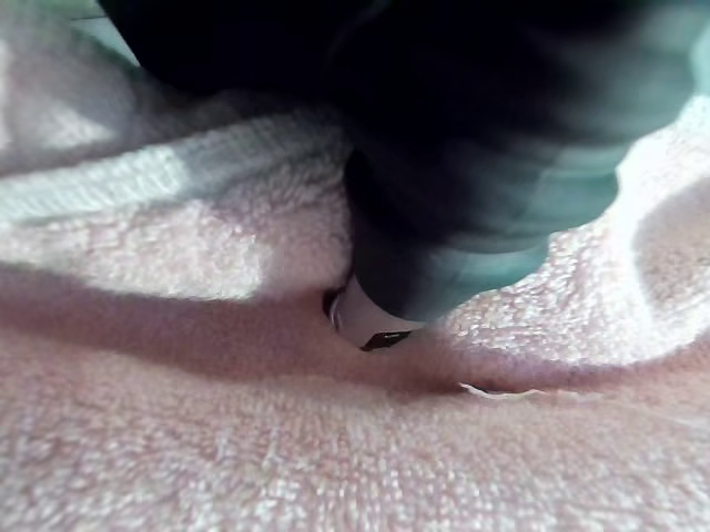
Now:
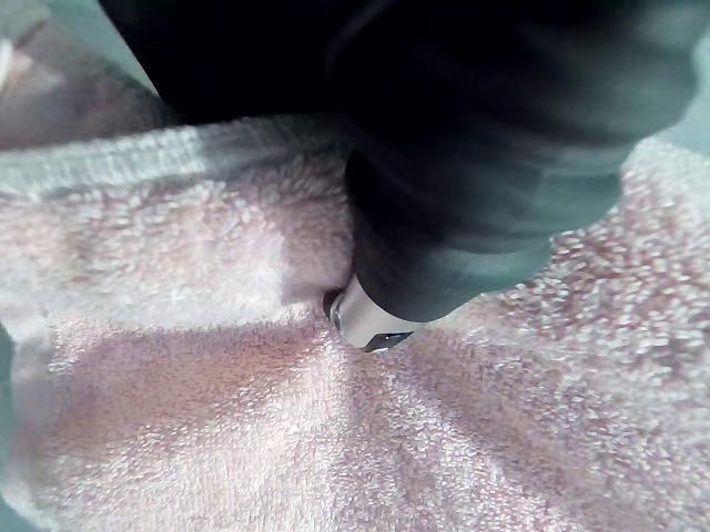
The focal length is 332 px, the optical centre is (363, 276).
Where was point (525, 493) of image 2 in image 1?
out of view
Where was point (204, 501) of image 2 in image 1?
out of view
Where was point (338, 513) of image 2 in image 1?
out of view
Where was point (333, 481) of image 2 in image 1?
out of view
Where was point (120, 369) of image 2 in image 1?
out of view
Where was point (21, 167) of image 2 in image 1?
out of view
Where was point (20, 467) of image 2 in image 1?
out of view
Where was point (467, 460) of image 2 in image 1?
out of view
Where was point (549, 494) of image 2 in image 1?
out of view
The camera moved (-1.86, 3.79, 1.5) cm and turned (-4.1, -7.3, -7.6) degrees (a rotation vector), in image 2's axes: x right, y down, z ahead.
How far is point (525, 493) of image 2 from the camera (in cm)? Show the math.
Match in image 1: out of view, so can't triangulate
Depth ~ 10.0 cm
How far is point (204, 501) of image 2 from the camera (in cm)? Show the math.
Match in image 1: out of view, so can't triangulate
Depth ~ 10.3 cm
